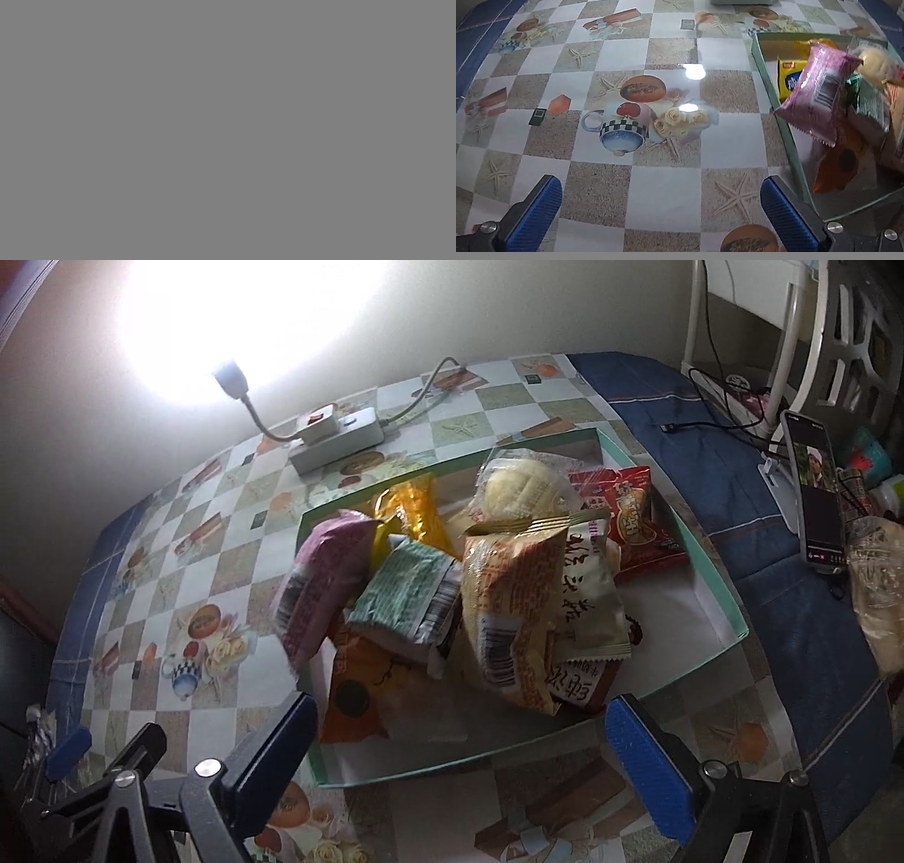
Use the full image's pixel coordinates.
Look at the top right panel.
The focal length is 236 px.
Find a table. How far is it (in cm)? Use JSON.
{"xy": [623, 61], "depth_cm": 30.2}
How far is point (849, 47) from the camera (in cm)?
27.3
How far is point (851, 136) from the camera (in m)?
0.162
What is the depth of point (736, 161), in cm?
21.6
